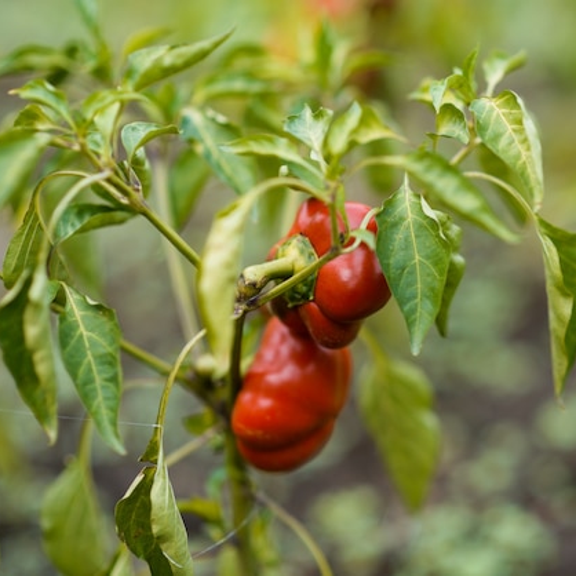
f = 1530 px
From where this photo was taken, how far away is the ripe red pepper at (290, 398) (inches)? No need to be exact. Leave out the unit. -> 32
distance camera the green leaf at (222, 274)
Use inches. No need to be exact. Leave out the unit. -> 26
What's the camera depth reading for the pepper cluster (inches)? No need to be exact. Leave out the unit. -> 32
Is the point at (226, 80) less than 20 in from the camera? -> nope
Depth estimate for the point at (383, 425), please. Use inches. No need to be exact. Leave out the unit. -> 37
In this picture, how far from the camera is the point at (215, 368) (inches)? No need to be exact. Leave out the unit. -> 32
what depth is the point at (299, 372) at
Use inches. No need to be exact. Leave out the unit. -> 32
If you stretched a string from the green leaf at (222, 274) straight to the ripe red pepper at (290, 398), how long would it be (inches)? No need to be exact. Leave out the unit. -> 7
